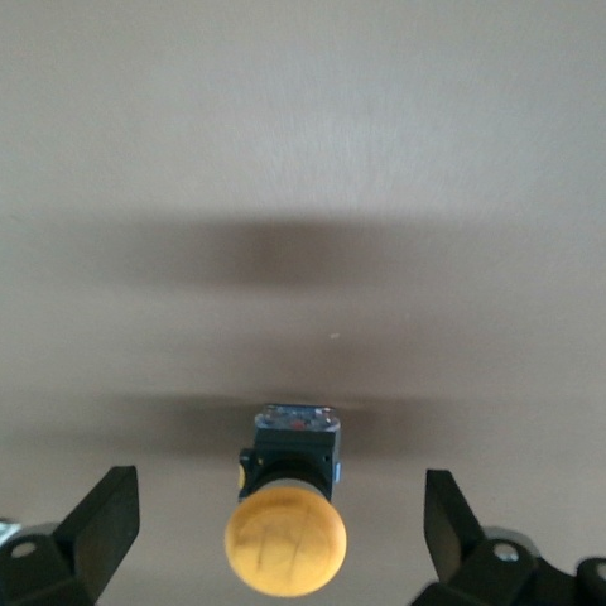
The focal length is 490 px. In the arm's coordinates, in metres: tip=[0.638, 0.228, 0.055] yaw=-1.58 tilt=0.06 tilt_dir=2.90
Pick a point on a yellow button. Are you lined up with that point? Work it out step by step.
Yellow button: pixel (284, 537)
Going straight down, the gripper lands at: (286, 482)
Error right in the picture ≈ 0.001 m
Error up in the picture ≈ -0.008 m
Picture right, in the arm's axes = (cos(yaw), sin(yaw)) = (cos(-1.58), sin(-1.58)) = (-0.009, -1.000)
Picture up, in the arm's axes = (-sin(yaw), cos(yaw)) = (1.000, -0.009)
Move = error right × picture right + error up × picture up = 0.001 × (-0.009, -1.000) + (-0.008) × (1.000, -0.009) = (-0.008, -0.001) m
Goal = tip + move = (0.638, 0.228) + (-0.008, -0.001) = (0.630, 0.227) m
Length of the move = √((-0.008)² + (-0.001)²) = 0.008 m
Lined up (within 0.02 m)? 0.008 < 0.02, so yes
